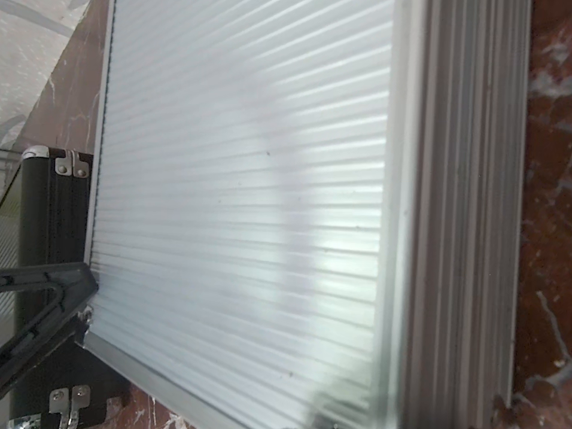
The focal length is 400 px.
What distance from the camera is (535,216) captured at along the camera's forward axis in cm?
11.4

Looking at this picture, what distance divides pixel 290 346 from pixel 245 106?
2.72 inches

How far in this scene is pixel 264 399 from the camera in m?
0.111

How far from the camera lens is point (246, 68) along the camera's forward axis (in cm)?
13.2

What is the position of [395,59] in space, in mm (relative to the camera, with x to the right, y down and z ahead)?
(24, -31, 84)

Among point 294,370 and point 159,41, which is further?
point 159,41

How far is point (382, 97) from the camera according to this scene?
0.289 feet

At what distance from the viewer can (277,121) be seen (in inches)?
4.62

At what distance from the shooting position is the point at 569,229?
0.106 meters

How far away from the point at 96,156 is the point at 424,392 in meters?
0.211

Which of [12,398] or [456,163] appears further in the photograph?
[12,398]

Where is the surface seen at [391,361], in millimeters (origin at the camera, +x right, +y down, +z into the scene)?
(21, 27, 78)

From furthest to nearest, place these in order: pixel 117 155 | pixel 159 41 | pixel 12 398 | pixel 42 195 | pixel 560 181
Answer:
pixel 42 195
pixel 12 398
pixel 117 155
pixel 159 41
pixel 560 181

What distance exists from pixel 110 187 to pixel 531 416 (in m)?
0.202

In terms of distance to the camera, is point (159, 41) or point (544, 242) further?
point (159, 41)

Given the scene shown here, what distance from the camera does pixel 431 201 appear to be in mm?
80

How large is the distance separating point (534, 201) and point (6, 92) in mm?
826

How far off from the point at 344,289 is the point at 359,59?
5.1 centimetres

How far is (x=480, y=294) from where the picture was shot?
0.093m

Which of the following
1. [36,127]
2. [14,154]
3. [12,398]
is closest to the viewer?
[12,398]

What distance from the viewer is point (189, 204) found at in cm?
15.5

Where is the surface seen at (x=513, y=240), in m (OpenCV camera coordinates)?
(0.068, 0.007, 0.109)

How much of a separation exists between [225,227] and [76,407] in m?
0.256
